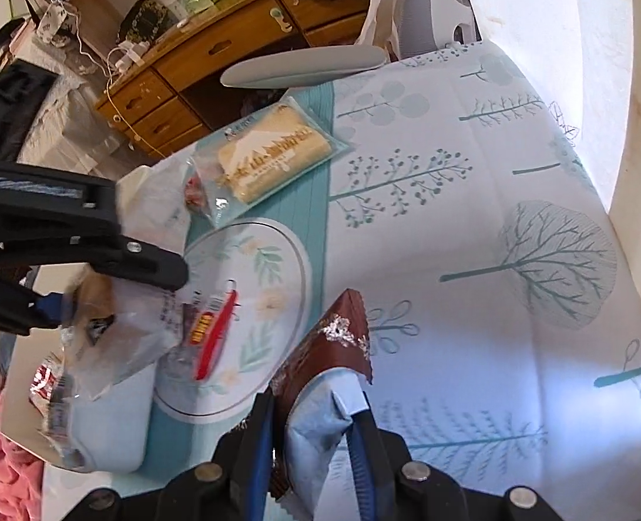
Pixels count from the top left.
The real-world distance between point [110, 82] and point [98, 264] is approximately 147.7 cm.
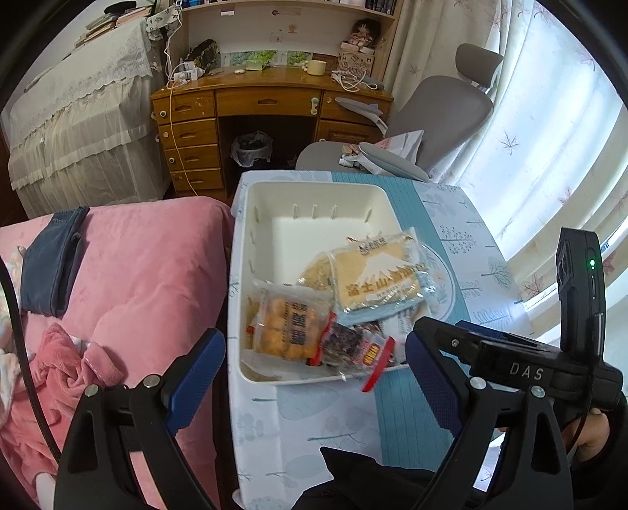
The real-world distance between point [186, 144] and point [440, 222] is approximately 123.4 cm.
